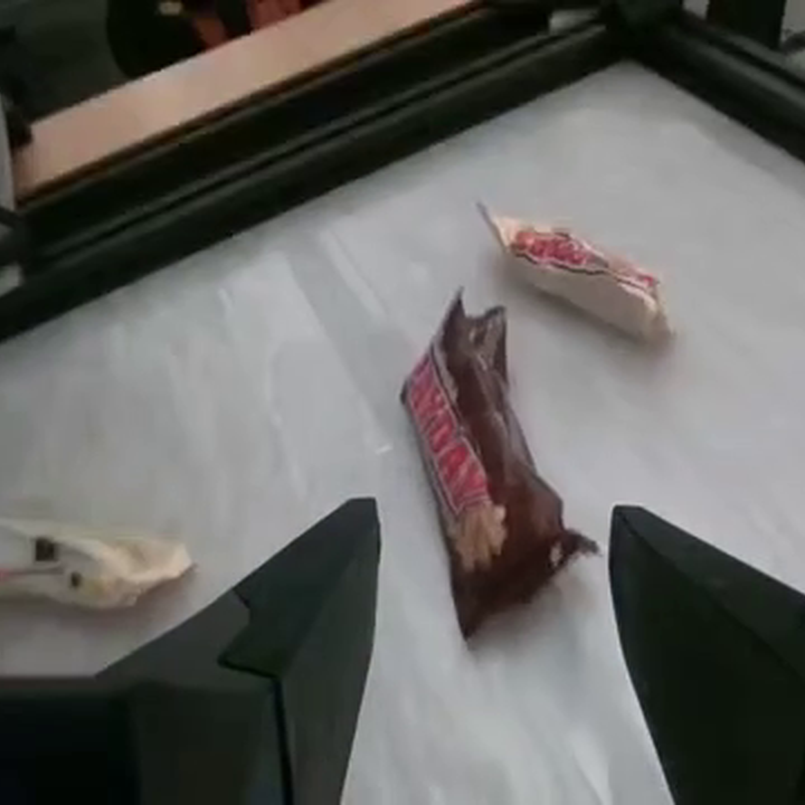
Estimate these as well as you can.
> I'd like to know which is nearer the camera: the dark brown-wrapped bar at [479, 457] or the pale cream-wrapped bar at [580, 269].
(A) the dark brown-wrapped bar (B) the pale cream-wrapped bar
(A) the dark brown-wrapped bar
> Determine the physical width of the pale cream-wrapped bar at [580, 269].
1.9 centimeters
